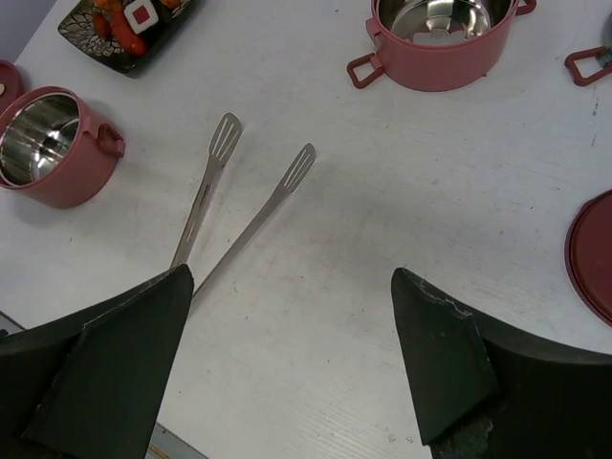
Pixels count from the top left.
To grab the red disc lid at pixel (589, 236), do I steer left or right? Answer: I'd say right.
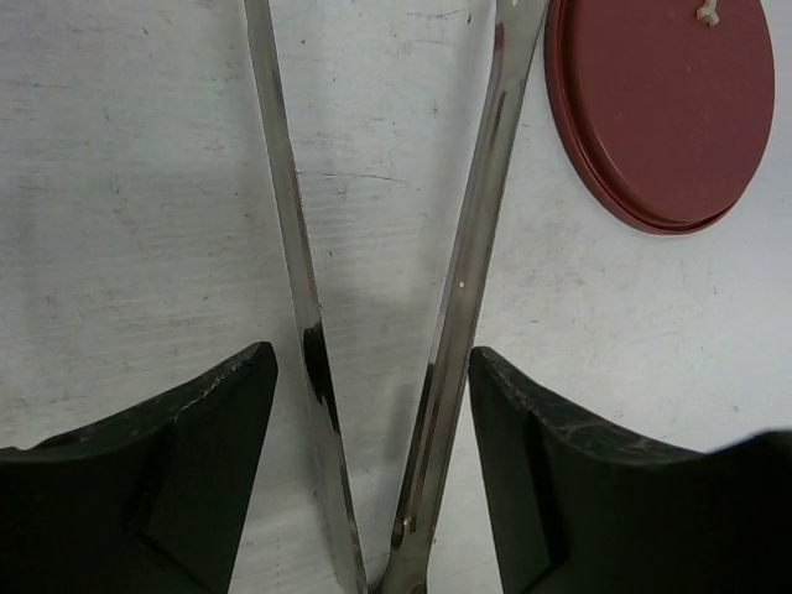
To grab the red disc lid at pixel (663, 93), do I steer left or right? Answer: I'd say right.
